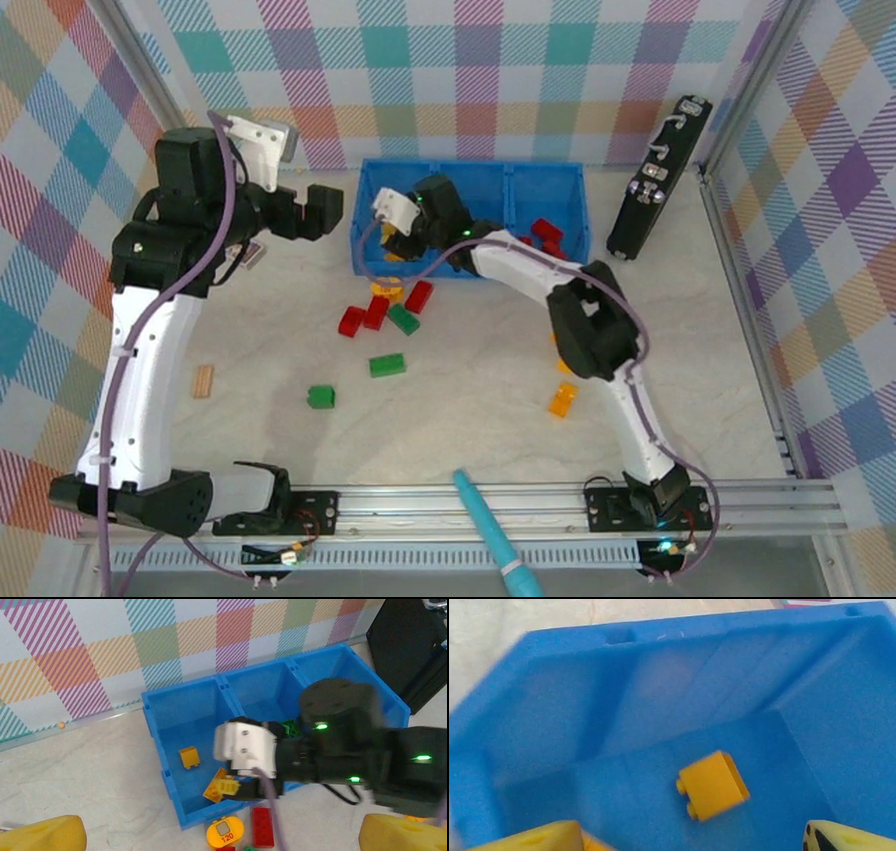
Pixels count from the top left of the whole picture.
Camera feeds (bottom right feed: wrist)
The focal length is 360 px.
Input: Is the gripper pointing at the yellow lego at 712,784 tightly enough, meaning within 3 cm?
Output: No.
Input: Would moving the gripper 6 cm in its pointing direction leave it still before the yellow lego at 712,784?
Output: Yes.
